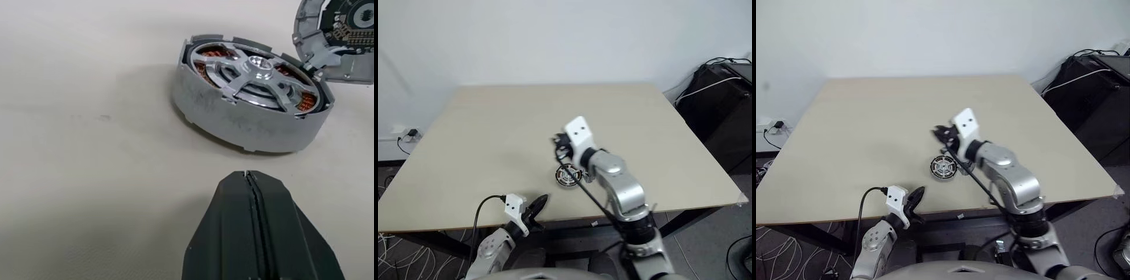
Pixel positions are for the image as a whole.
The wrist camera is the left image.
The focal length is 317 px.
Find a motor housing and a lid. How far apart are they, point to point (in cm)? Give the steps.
Motor housing: at (243, 125), depth ≈ 15.7 cm
Lid: at (372, 13), depth ≈ 17.3 cm
Offset in the image plane ≈ 9.7 cm
Depth offset = 17.3 - 15.7 = 1.6 cm
Distance = √(offset in the image plane² + depth offset²) = √(9.7² + 1.6²) = 9.8 cm
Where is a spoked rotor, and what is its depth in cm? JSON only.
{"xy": [255, 81], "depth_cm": 17.1}
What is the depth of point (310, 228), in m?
0.072
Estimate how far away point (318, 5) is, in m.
0.187
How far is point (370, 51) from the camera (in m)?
0.178
